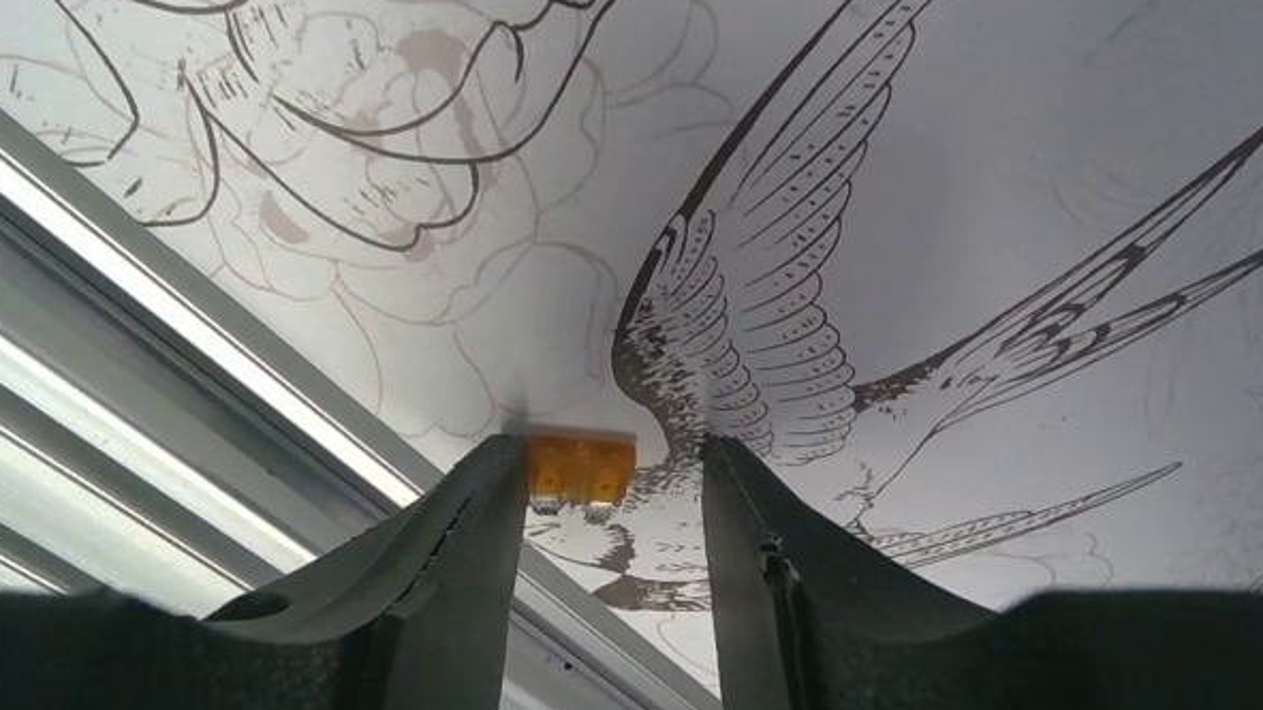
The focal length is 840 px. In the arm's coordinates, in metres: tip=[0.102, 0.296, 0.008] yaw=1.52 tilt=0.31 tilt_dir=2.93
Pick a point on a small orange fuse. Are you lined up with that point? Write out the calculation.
Small orange fuse: pixel (580, 469)
Going straight down, the gripper lands at: (592, 451)
Offset right in the image ~ -0.002 m
Offset up in the image ~ -0.004 m
Image right, in the arm's axes = (cos(yaw), sin(yaw)) = (cos(1.52), sin(1.52)) = (0.051, 0.999)
Image up, in the arm's axes = (-sin(yaw), cos(yaw)) = (-0.999, 0.051)
Move = offset right * image right + offset up * image up = -0.002 * (0.051, 0.999) + (-0.004) * (-0.999, 0.051) = (0.004, -0.002) m
New position = tip + move = (0.102, 0.296) + (0.004, -0.002) = (0.106, 0.294) m
Length of the move = sqrt(0.004**2 + (-0.002)**2) = 0.004 m
Lined up (within 0.02 m)? 0.004 < 0.02, so yes
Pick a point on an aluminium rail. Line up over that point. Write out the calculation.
Aluminium rail: pixel (191, 283)
Going straight down, the gripper lands at: (592, 451)
Offset right in the image ~ -0.061 m
Offset up in the image ~ 0.034 m
Image right, in the arm's axes = (cos(yaw), sin(yaw)) = (cos(1.52), sin(1.52)) = (0.051, 0.999)
Image up, in the arm's axes = (-sin(yaw), cos(yaw)) = (-0.999, 0.051)
Move = offset right * image right + offset up * image up = -0.061 * (0.051, 0.999) + 0.034 * (-0.999, 0.051) = (-0.037, -0.059) m
New position = tip + move = (0.102, 0.296) + (-0.037, -0.059) = (0.065, 0.237) m
Length of the move = sqrt((-0.037)**2 + (-0.059)**2) = 0.070 m
Lined up before the move (within 0.02 m)? 0.070 >= 0.02, so no
